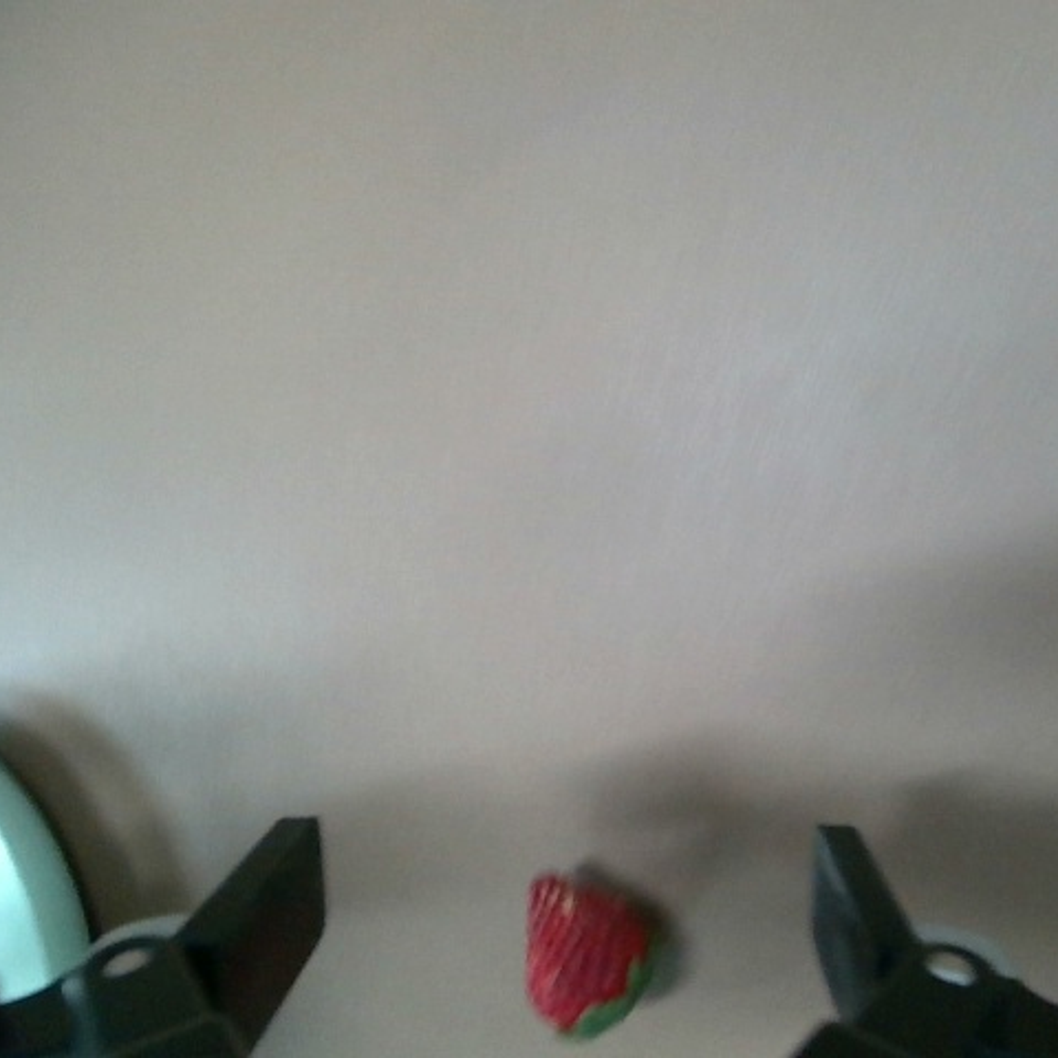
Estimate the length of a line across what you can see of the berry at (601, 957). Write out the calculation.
True size: about 3.0 cm
Edges: (527, 954), (650, 959)
Size in pixels = sqrt((650 - 527)^2 + (959 - 954)^2) = 123 px
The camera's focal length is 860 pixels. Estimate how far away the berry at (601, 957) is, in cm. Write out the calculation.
Distance = focal length * true size / size in pixels = 860 * 3.0 / 123 = 21.0 cm
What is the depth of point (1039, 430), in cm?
17.2
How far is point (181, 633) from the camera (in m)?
0.284
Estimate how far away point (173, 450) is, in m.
0.280
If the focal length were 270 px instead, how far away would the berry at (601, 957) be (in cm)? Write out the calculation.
Distance = focal length * true size / size in pixels = 270 * 3.0 / 123 = 6.6 cm
